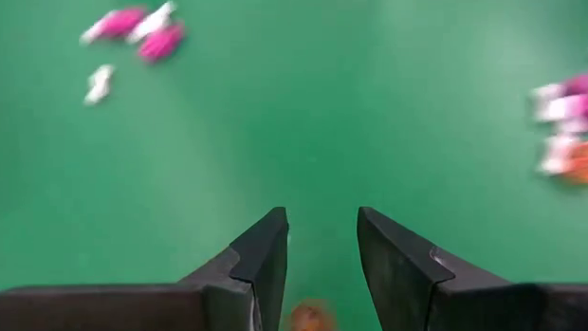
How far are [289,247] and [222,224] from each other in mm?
41

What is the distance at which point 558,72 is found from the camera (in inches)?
8.16

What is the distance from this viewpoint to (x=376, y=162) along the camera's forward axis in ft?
0.612

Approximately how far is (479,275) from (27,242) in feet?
0.746

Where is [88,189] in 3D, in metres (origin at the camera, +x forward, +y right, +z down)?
(0.191, -0.129, 0.015)

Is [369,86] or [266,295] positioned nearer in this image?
[266,295]

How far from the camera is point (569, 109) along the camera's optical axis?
0.191 m

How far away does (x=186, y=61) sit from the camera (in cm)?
23.6

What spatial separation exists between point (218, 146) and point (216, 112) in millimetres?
28

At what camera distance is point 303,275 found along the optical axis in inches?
6.29

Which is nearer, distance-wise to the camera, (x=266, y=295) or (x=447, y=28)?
(x=266, y=295)

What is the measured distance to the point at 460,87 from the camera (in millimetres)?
207

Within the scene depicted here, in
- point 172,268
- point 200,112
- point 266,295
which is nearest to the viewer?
point 266,295

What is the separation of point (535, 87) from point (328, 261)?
180 millimetres

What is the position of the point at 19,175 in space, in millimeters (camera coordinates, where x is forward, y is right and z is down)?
(199, -180, 7)

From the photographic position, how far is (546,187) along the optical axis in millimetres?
171

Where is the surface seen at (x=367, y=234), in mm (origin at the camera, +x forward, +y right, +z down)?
(93, 22, 21)

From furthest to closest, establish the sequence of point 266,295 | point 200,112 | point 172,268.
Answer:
point 200,112 > point 172,268 > point 266,295

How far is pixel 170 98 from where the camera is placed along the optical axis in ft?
0.724

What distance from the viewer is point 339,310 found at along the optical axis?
0.494ft

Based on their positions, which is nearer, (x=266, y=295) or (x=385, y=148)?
(x=266, y=295)

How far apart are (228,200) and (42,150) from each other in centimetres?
13.8

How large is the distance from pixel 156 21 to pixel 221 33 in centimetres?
5.8
